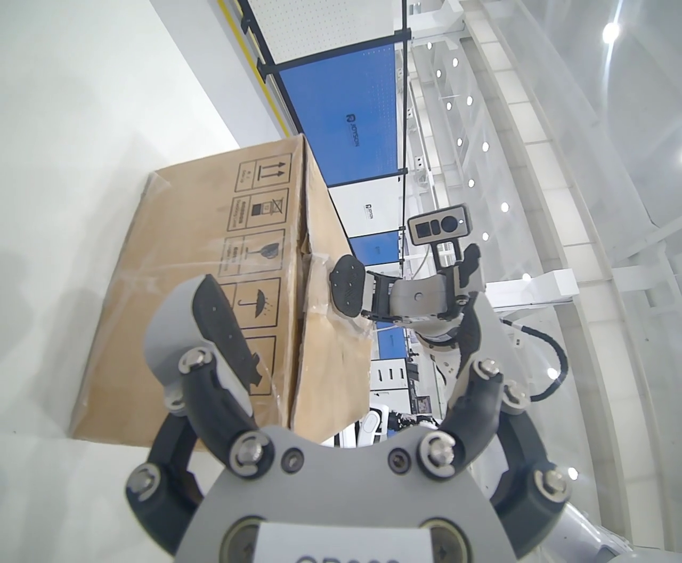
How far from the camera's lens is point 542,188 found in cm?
503.5

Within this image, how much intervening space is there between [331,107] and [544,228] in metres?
5.415

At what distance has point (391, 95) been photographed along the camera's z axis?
2001mm

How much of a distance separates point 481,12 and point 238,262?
867.1 cm

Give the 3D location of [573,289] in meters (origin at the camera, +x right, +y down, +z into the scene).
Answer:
(4.197, 0.147, 4.486)

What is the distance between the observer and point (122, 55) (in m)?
0.221

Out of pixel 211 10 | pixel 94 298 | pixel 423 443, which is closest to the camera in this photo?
pixel 423 443

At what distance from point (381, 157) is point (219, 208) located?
8.850 ft

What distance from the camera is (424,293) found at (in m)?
0.246

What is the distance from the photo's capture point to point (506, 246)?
19.168 ft

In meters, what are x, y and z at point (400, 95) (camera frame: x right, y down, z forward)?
(0.455, -1.521, 2.022)

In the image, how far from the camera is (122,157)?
0.221m

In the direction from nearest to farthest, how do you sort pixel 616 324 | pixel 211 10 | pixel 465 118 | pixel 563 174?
pixel 211 10 → pixel 616 324 → pixel 563 174 → pixel 465 118

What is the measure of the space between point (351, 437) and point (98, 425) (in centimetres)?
226.2

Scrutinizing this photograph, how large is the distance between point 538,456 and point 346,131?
262.8 centimetres

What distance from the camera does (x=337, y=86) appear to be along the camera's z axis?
191.6 cm

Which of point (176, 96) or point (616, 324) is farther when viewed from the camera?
point (616, 324)

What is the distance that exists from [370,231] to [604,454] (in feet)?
17.502

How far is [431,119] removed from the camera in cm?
644.2

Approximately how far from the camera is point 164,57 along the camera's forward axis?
0.270 metres

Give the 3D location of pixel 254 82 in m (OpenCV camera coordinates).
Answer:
(-0.614, -1.358, 1.671)

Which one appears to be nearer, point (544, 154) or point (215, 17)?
point (215, 17)

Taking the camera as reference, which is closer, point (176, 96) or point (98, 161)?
point (98, 161)
